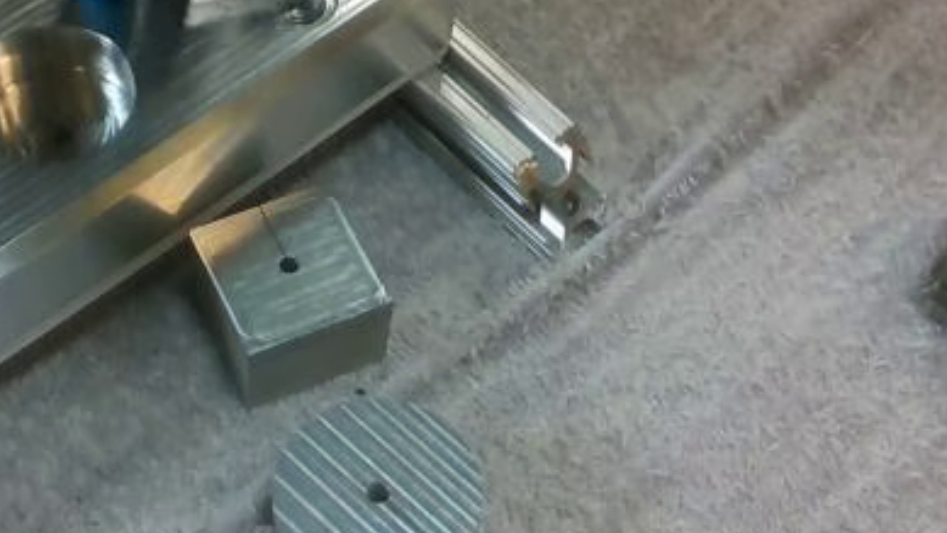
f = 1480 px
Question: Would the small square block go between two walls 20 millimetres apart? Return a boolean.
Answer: False

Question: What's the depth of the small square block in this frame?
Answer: 364 millimetres.

